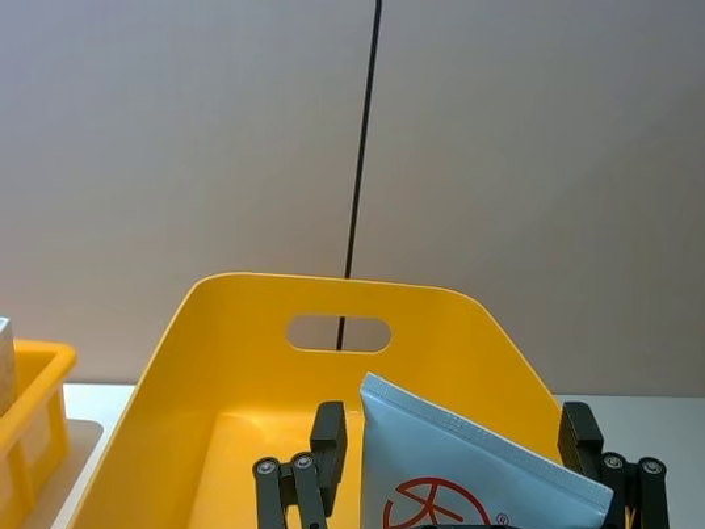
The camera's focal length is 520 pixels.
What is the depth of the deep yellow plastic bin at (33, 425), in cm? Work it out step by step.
Physical span ~ 10.1 cm
Edges: (28, 513), (41, 341)
Span in the image = sqrt((41 - 28)**2 + (513 - 341)**2) = 172 px
Depth = focal length * physical span / span in the image = 520 * 10.1 / 172 = 30.5 cm
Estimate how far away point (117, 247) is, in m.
0.372
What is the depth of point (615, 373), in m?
0.516
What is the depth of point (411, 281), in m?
0.431
